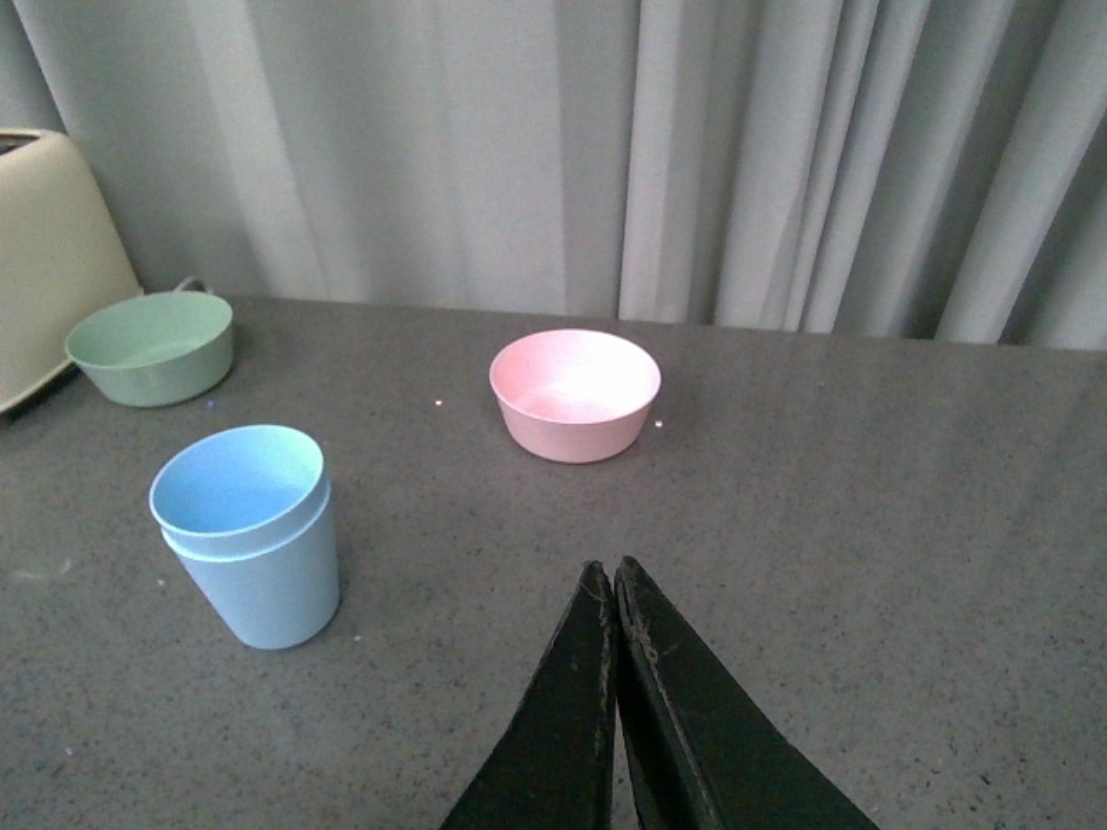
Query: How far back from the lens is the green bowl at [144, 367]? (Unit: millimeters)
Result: Approximately 502mm.
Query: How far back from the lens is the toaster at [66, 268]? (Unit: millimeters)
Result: Approximately 569mm.
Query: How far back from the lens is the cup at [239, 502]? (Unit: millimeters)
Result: Approximately 363mm.
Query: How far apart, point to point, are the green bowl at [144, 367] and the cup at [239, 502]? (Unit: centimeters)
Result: Approximately 21.0cm.
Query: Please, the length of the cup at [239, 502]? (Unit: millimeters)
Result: Approximately 114mm.
